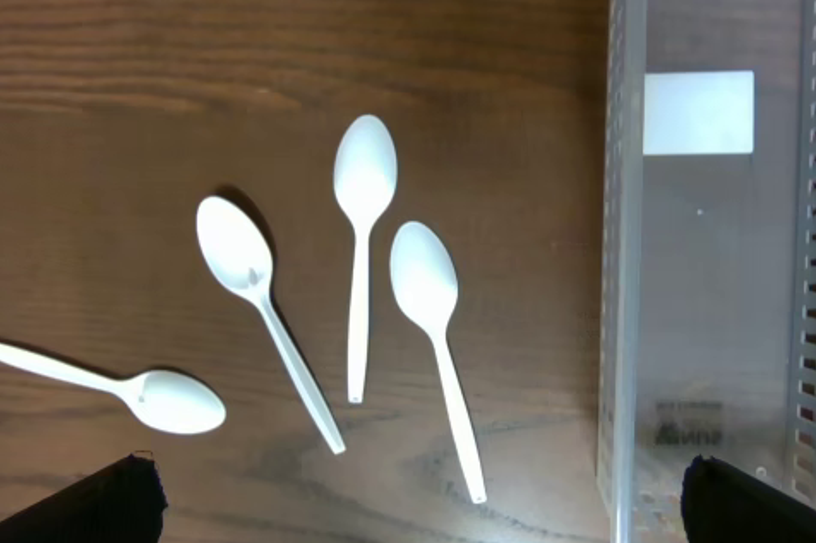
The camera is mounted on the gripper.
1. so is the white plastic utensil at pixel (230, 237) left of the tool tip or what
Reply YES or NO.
YES.
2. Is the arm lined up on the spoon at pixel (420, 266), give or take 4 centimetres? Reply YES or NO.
NO.
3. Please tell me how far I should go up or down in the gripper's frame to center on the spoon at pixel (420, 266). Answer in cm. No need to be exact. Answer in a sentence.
In the tool frame, the vertical correction needed to align with the spoon at pixel (420, 266) is 6 centimetres down.
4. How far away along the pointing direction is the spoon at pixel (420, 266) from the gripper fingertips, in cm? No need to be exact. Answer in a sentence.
Projected onto the approach axis, the distance from the fingertips to the spoon at pixel (420, 266) comes to 23 centimetres.
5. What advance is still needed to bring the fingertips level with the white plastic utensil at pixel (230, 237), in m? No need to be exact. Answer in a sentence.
For the fingertips to be even with the white plastic utensil at pixel (230, 237), the arm must advance 0.23 metres.
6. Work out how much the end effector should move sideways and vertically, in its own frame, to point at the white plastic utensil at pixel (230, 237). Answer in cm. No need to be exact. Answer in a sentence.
The in-plane displacement from the gripper axis to the white plastic utensil at pixel (230, 237) amounts to 11 centimetres left and 4 centimetres down.
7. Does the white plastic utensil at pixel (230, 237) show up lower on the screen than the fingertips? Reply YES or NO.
NO.
